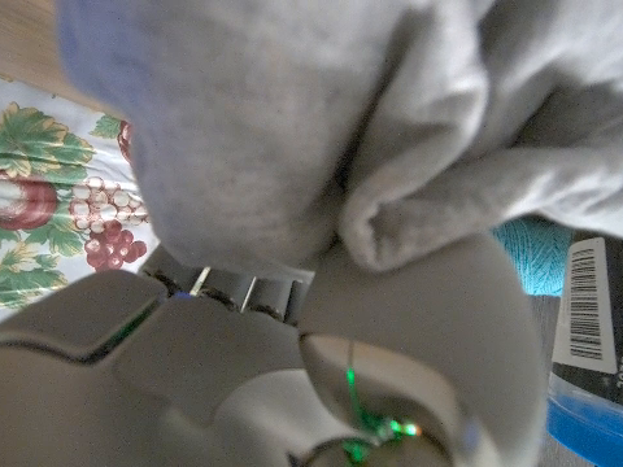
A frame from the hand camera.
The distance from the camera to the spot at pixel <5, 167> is 266mm.
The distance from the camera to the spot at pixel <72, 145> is 300mm.
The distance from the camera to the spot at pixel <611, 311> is 177mm.
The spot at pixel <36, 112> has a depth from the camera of 279mm.
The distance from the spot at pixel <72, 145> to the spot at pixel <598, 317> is 467mm.
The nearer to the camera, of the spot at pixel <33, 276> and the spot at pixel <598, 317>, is the spot at pixel <598, 317>.
